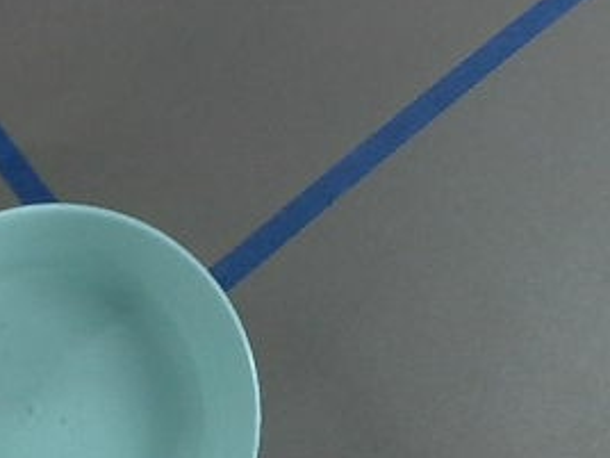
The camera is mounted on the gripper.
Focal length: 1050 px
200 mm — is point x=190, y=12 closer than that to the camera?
no
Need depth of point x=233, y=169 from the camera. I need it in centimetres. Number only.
37.4
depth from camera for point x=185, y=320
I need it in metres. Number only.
0.336
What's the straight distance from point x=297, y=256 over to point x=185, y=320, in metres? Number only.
0.055
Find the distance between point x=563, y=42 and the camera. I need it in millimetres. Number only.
414
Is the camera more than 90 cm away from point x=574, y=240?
no
